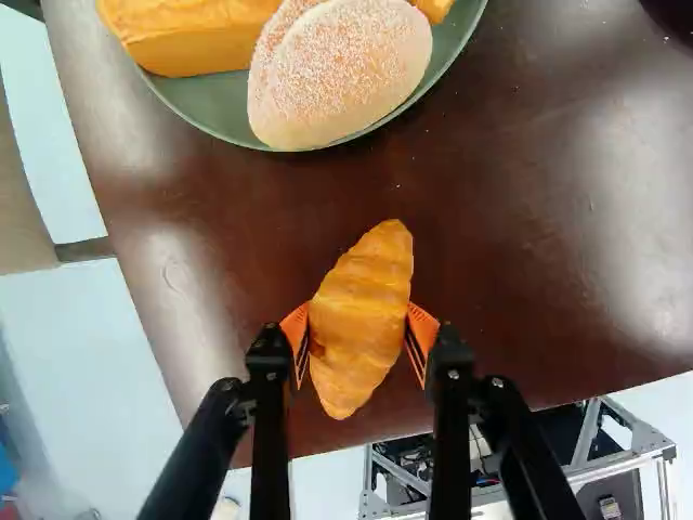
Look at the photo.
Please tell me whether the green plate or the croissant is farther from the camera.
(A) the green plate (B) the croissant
(A) the green plate
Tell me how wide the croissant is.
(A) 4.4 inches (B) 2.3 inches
(B) 2.3 inches
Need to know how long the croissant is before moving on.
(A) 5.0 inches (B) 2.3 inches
(A) 5.0 inches
